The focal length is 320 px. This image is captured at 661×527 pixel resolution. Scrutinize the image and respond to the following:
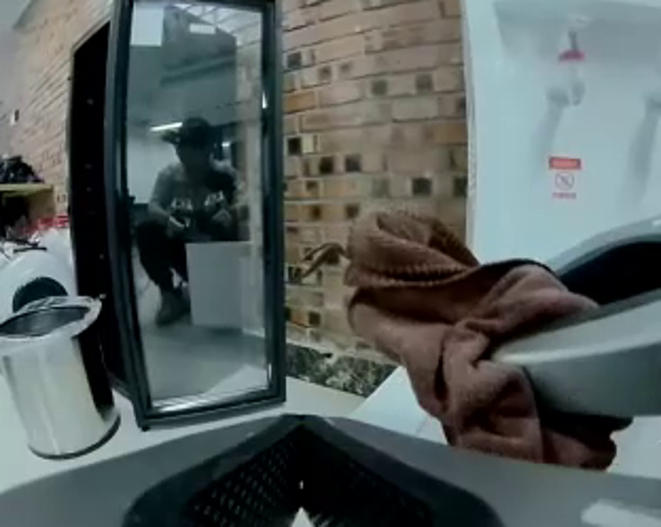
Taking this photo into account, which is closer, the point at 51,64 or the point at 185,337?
the point at 185,337

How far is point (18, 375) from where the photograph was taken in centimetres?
45.9

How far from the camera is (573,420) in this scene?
0.290ft

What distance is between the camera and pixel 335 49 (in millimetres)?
725

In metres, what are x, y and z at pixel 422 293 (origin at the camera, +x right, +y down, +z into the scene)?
(0.033, 0.011, 0.112)

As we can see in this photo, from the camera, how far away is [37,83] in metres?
1.522

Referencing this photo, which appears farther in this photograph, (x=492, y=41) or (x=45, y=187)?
(x=45, y=187)

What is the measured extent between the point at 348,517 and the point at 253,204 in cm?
68.2

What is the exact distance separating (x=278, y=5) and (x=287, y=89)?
0.228m

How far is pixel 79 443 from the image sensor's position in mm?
534

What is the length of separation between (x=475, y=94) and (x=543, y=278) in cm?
25.0

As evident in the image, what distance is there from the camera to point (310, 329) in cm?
91.5

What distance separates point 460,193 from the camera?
67.9 cm

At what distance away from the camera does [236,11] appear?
59.9 cm

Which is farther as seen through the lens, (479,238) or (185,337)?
(185,337)

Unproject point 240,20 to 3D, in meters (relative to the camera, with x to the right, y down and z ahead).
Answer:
(-0.195, -0.564, 0.608)

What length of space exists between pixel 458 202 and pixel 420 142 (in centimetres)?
15.9

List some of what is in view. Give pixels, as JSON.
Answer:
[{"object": "white water dispenser", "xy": [583, 81]}]
